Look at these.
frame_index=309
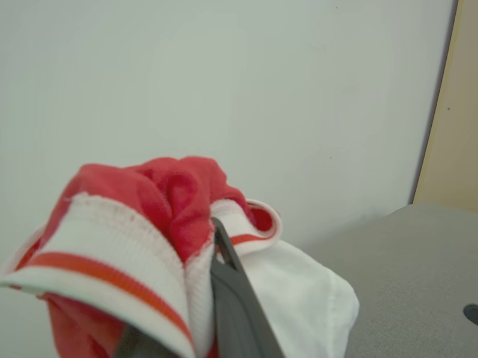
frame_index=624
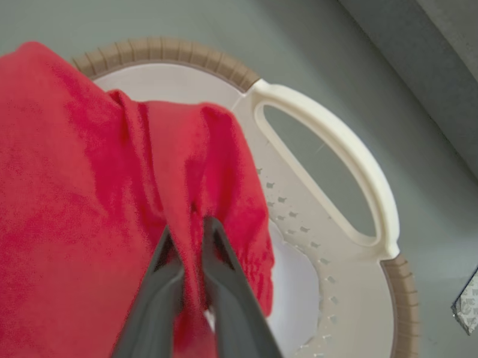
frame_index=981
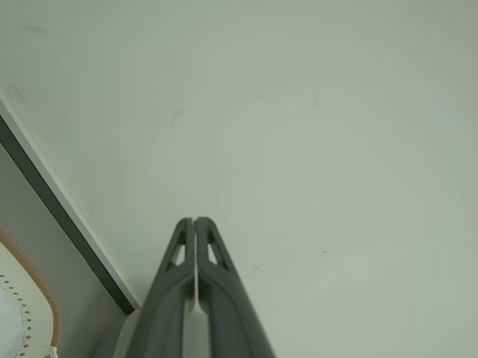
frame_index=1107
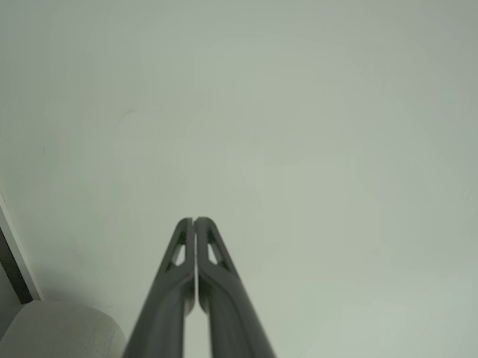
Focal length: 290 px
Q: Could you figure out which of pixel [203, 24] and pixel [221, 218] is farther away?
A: pixel [221, 218]
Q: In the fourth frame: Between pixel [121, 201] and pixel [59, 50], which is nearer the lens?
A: pixel [59, 50]
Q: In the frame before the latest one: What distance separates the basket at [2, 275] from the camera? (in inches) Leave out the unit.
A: 14.9
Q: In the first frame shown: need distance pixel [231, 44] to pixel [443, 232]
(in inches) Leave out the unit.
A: 29.6
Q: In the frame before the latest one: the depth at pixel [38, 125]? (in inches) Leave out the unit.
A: 20.9
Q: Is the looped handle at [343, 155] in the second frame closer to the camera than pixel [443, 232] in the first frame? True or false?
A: true
